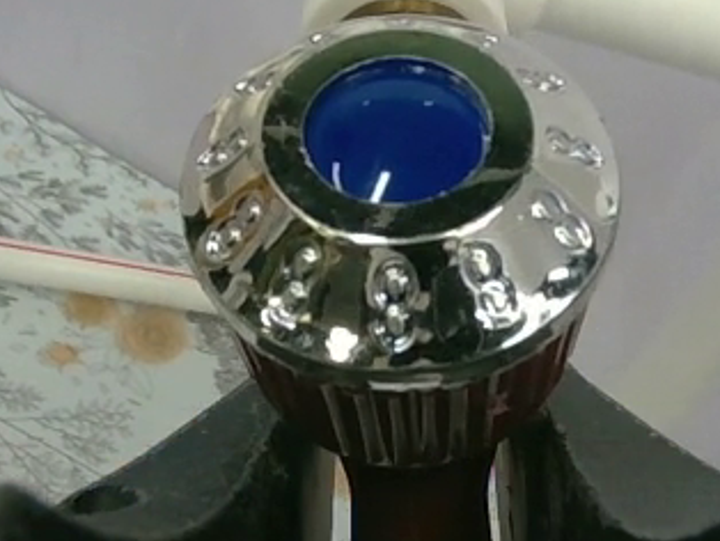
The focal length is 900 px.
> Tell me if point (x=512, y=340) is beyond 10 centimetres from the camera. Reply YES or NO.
NO
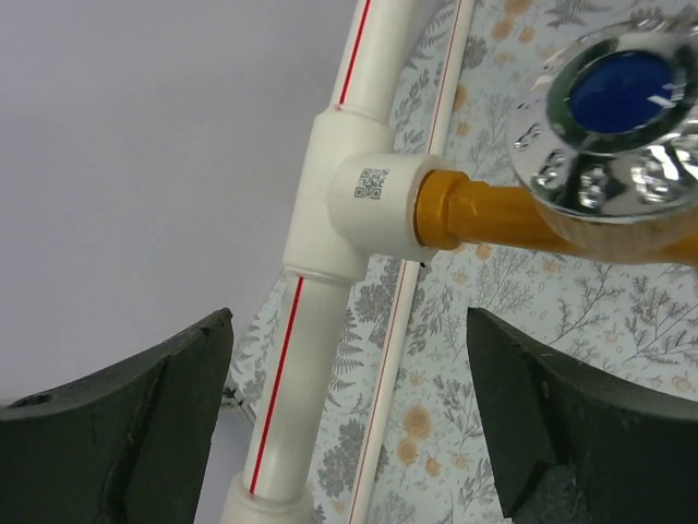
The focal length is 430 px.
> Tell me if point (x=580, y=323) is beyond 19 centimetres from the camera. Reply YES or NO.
YES
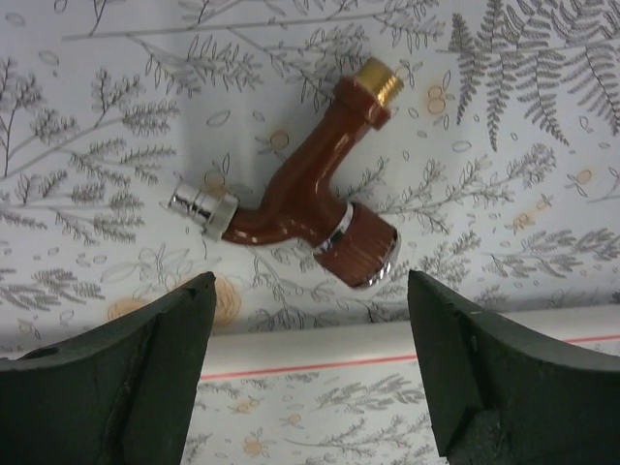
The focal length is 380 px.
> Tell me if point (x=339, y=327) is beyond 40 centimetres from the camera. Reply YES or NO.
NO
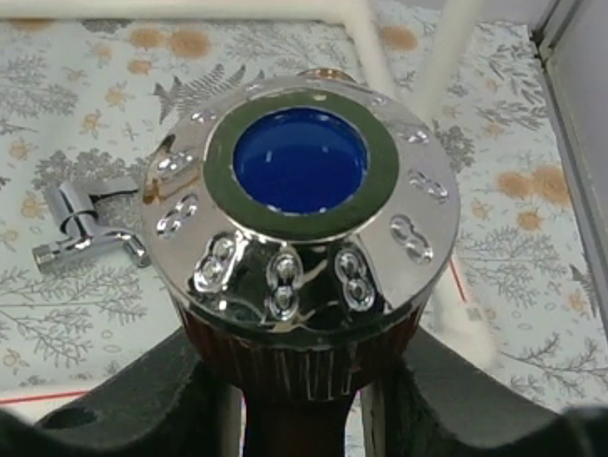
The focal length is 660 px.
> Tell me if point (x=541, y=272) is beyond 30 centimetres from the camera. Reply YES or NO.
YES
